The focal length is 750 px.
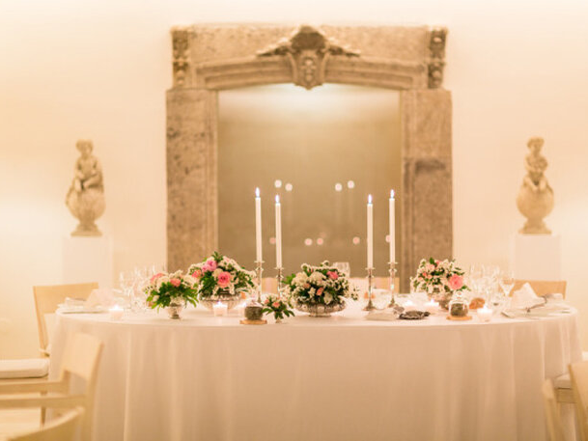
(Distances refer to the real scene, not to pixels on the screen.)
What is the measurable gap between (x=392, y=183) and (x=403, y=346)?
4.29m

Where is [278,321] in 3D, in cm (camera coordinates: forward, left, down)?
(319, 7, 43)

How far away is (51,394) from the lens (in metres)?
3.36

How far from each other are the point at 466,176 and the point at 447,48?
3.70 ft

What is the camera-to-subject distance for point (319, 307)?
10.7ft

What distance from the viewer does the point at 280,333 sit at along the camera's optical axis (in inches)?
122

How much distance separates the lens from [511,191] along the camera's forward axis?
21.7ft

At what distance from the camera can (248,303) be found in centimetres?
332

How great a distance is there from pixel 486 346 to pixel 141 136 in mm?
4217

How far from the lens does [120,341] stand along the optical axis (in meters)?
3.22

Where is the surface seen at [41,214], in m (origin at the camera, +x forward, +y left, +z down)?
(6.52, 2.20, -0.05)

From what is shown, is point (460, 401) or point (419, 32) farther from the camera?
point (419, 32)

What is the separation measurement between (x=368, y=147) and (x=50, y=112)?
9.82ft

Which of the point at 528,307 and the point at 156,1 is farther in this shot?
the point at 156,1

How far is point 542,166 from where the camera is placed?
235 inches

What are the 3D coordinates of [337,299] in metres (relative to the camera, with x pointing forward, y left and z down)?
(3.29, -0.19, 0.35)

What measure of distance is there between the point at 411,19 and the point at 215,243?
261cm

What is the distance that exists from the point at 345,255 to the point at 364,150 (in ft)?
3.48

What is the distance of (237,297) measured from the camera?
352cm

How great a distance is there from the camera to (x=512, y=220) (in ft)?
21.7

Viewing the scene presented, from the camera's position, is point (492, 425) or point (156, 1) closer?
point (492, 425)
